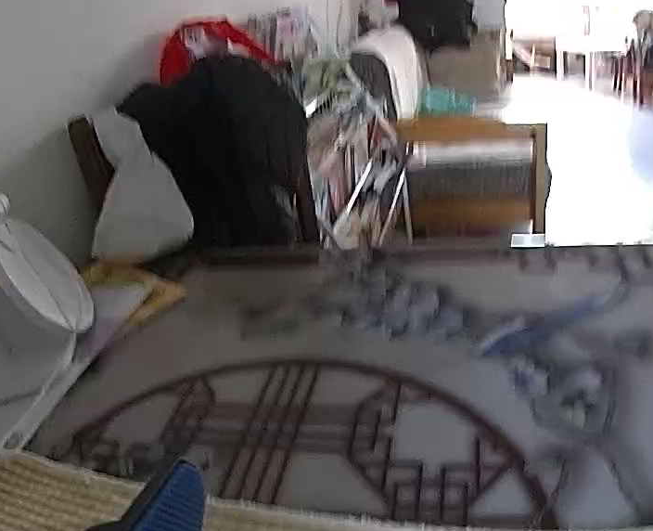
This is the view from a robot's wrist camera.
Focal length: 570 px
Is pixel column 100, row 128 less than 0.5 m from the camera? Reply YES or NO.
NO
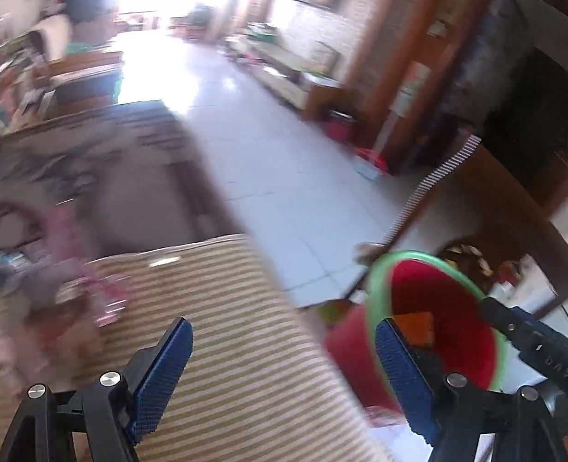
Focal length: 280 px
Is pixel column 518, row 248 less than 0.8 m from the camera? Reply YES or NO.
YES
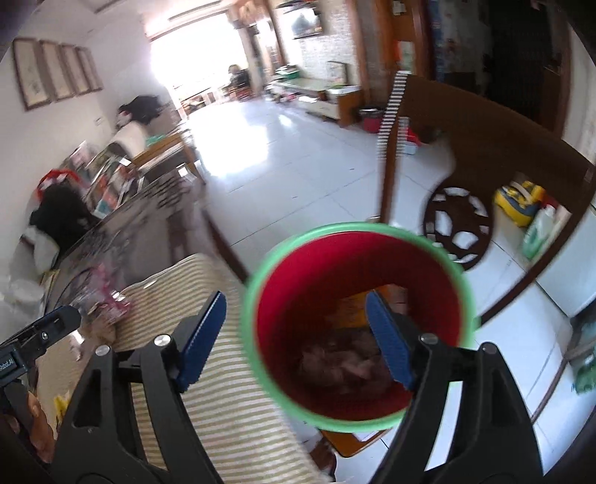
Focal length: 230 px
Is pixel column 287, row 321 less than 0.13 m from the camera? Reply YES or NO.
NO
